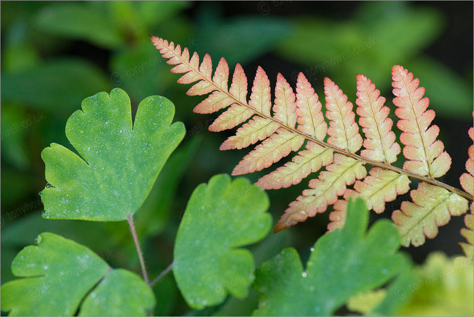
Operator: length the green aquilegia leaf at (109, 157) please
Answer in inches. Leave out the unit.
Robot: 1.9
Operator: For this image, determine the depth of the green aquilegia leaf at (109, 157). Answer in inches. Leave out the unit.
Robot: 6.4
